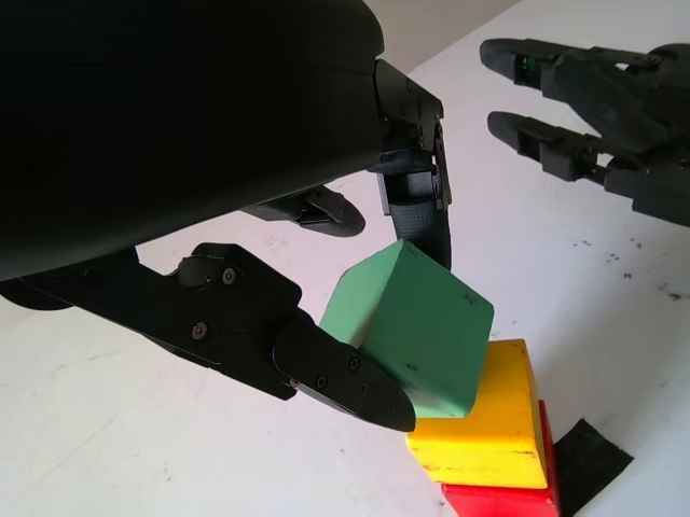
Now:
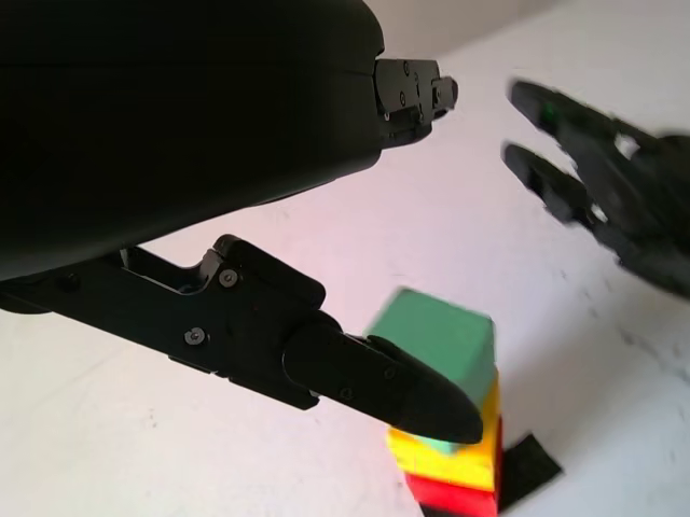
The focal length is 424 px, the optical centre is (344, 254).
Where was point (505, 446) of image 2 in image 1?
[554, 437]
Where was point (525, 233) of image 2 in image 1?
[534, 208]
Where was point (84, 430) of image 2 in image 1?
[98, 496]
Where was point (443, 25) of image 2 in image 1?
[413, 30]
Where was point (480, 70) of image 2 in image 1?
[457, 65]
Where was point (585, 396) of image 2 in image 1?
[638, 368]
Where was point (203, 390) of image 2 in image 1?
[216, 432]
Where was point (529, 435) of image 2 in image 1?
[580, 420]
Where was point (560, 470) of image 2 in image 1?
[628, 458]
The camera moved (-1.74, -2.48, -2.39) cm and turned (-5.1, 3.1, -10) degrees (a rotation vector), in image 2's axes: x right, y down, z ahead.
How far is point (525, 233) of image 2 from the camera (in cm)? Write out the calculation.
Same point in image 1: (534, 208)
Lens distortion: small
With the camera's turn undone = (534, 208) rotated by (5.1, -3.1, 10) degrees = (517, 203)
Disparity in y = 203 − 233 = -30 px
Pixels from centre = 203 − 254 = -51 px
Depth = (focal length × move down − pixels from centre × move ahead) / disparity = (424 × (-2.48) − (-51) × (-2.39)) / (-30) = (-1051.52 − 121.89) / (-30) = -1173.41 / (-30) = 39.1 cm
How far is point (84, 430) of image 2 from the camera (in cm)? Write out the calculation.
Same point in image 1: (98, 496)
Lens distortion: small
With the camera's turn undone = (98, 496) rotated by (5.1, -3.1, 10) degrees = (42, 409)
Disparity in x = 42 − 84 = -42 px
Pixels from centre = 42 − 344 = -302 px
Depth = (focal length × move right − pixels from centre × move ahead) / disparity = (424 × (-1.74) − (-302) × (-2.39)) / (-42) = (-737.76 − 721.78) / (-42) = -1459.54 / (-42) = 34.8 cm
